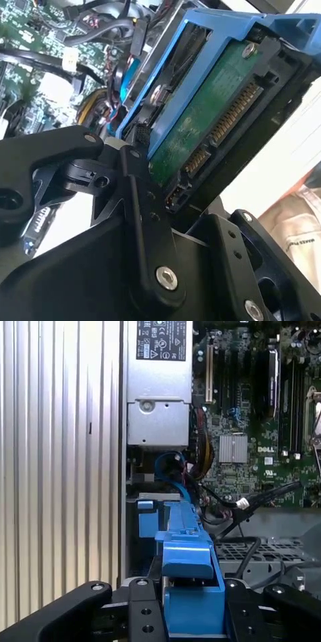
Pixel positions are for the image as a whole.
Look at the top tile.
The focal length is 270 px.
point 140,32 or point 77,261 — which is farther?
point 140,32

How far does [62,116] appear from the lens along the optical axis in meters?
0.408

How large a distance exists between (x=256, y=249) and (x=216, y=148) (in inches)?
1.75

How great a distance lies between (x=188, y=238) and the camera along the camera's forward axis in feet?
0.300

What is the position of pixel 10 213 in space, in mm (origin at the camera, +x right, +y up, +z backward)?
(-35, -12, -60)

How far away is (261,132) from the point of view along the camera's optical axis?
0.091m

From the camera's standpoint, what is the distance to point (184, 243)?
0.289 feet

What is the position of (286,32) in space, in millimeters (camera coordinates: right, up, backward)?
(40, 41, -87)

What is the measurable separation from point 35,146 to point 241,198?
1.605 ft

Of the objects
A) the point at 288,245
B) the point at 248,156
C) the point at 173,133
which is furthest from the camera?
the point at 288,245

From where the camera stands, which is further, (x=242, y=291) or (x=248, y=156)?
(x=248, y=156)

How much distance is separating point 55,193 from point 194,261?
0.178 ft

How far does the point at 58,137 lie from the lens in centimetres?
9.3

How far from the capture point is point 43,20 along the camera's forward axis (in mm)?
343

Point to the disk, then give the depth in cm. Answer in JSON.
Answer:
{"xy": [217, 113], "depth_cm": 10.0}

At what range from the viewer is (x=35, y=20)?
1.124 ft

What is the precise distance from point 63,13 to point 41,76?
100 millimetres

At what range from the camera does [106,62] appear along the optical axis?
37.2cm
